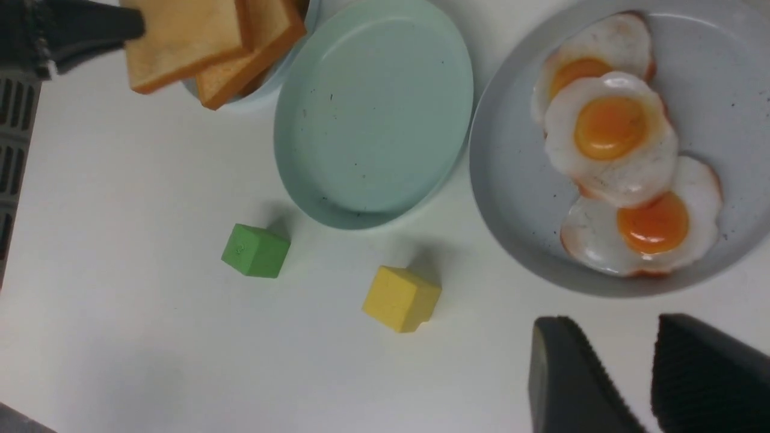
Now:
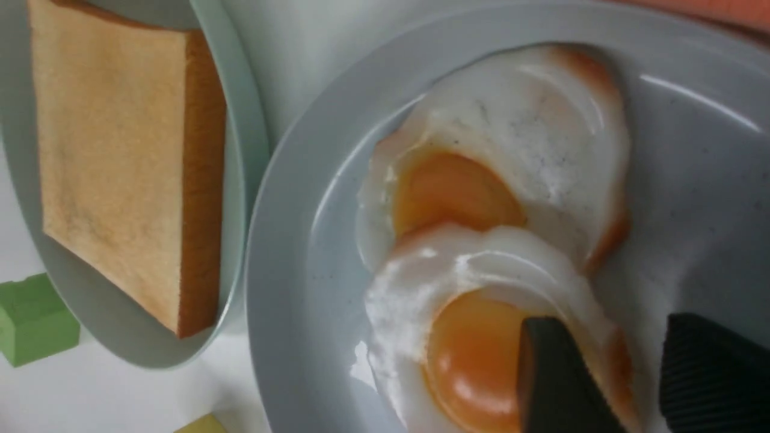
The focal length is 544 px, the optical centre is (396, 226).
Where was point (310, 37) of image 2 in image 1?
[499, 39]
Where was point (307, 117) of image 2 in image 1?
[511, 54]
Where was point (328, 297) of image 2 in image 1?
[509, 149]
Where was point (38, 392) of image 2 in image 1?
[222, 330]
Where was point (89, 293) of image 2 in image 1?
[323, 208]
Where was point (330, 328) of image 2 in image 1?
[509, 165]
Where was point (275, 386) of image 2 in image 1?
[480, 196]
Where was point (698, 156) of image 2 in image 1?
[678, 37]
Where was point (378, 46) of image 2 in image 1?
[550, 17]
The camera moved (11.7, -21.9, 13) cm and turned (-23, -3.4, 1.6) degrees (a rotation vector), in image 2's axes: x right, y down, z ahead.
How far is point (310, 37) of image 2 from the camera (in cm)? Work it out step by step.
Same point in image 1: (499, 39)
Lens distortion: small
With the camera's turn undone = (499, 39) rotated by (23, 3.4, -1.6) degrees = (556, -274)
Parallax in y = -274 - 37 = -311 px
Pixels from centre = -274 - 226 = -500 px
Depth = (focal length * move down - pixels from centre * move ahead) / parallax = (544 * (-21.9) - (-500) * 13) / (-311) = (-11913.6 - (-6500)) / (-311) = -5413.6 / (-311) = 17.4 cm
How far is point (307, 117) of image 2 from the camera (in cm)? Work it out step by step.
Same point in image 1: (511, 54)
Lens distortion: small
With the camera's turn undone = (511, 54) rotated by (23, 3.4, -1.6) degrees = (570, -251)
Parallax in y = -251 - 117 = -368 px
Pixels from centre = -251 - 226 = -477 px
Depth = (focal length * move down - pixels from centre * move ahead) / parallax = (544 * (-21.9) - (-477) * 13) / (-368) = (-11913.6 - (-6201)) / (-368) = -5712.6 / (-368) = 15.5 cm
